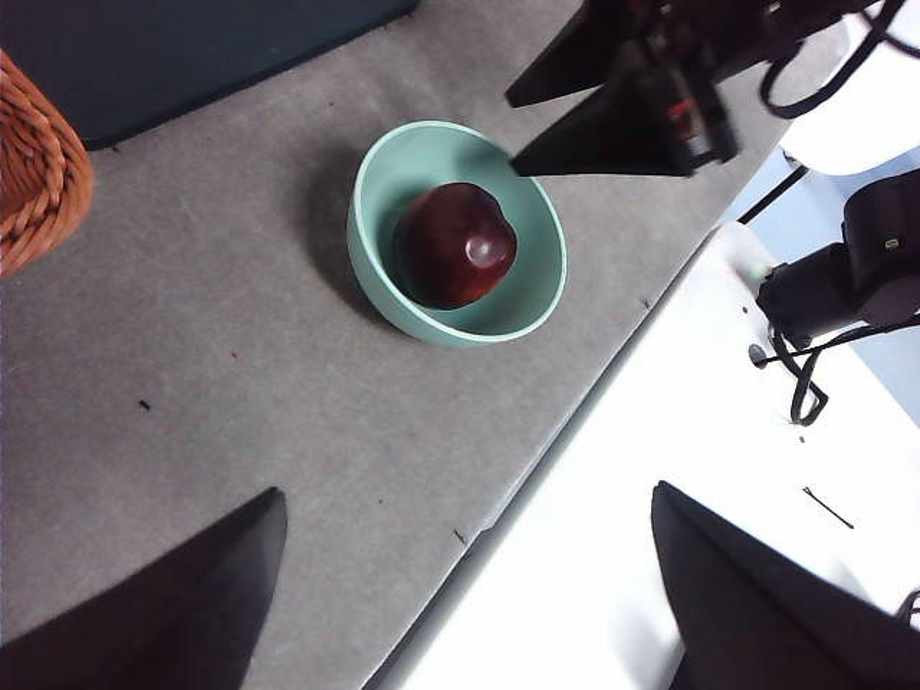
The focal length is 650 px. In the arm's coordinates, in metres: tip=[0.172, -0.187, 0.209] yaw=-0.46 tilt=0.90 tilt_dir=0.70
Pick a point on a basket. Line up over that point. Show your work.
Basket: pixel (46, 171)
Spot straight below the gripper: (272, 590)
Offset right in the picture ≈ -0.108 m
Offset up in the picture ≈ 0.128 m
Picture right, in the arm's axes = (cos(yaw), sin(yaw)) = (cos(-0.46), sin(-0.46)) = (0.896, -0.444)
Picture up, in the arm's axes = (-sin(yaw), cos(yaw)) = (0.444, 0.896)
Move = offset right · picture right + offset up · picture up = -0.108 · (0.896, -0.444) + 0.128 · (0.444, 0.896) = (-0.040, 0.163) m
Target = tip + move = (0.172, -0.187) + (-0.040, 0.163) = (0.132, -0.024) m
Length of the move = √((-0.040)² + 0.163²) = 0.168 m
Lined up already (within 0.02 m)? 0.168 ≥ 0.02, so no
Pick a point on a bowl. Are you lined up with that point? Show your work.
Bowl: pixel (420, 157)
Spot straight below the gripper: (272, 590)
Offset right in the picture ≈ 0.041 m
Offset up in the picture ≈ 0.216 m
Picture right, in the arm's axes = (cos(yaw), sin(yaw)) = (cos(-0.46), sin(-0.46)) = (0.896, -0.444)
Picture up, in the arm's axes = (-sin(yaw), cos(yaw)) = (0.444, 0.896)
Move = offset right · picture right + offset up · picture up = 0.041 · (0.896, -0.444) + 0.216 · (0.444, 0.896) = (0.133, 0.175) m
Target = tip + move = (0.172, -0.187) + (0.133, 0.175) = (0.305, -0.012) m
Length of the move = √(0.133² + 0.175²) = 0.220 m
Lined up (within 0.02 m)? 0.220 ≥ 0.02, so no
